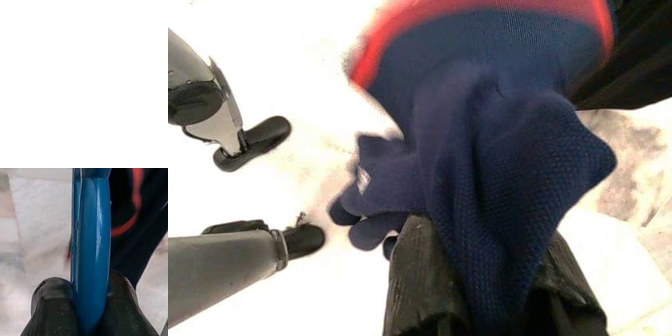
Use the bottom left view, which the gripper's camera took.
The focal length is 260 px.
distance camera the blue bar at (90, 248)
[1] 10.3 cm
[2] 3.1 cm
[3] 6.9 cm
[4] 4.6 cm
3
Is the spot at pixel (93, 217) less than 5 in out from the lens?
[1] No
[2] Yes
2
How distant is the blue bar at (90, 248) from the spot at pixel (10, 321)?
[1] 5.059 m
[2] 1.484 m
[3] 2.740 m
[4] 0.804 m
4
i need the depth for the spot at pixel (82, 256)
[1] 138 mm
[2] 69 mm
2
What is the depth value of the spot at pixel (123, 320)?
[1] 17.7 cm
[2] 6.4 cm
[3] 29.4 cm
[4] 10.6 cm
2
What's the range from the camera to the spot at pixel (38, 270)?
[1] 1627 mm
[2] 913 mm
2
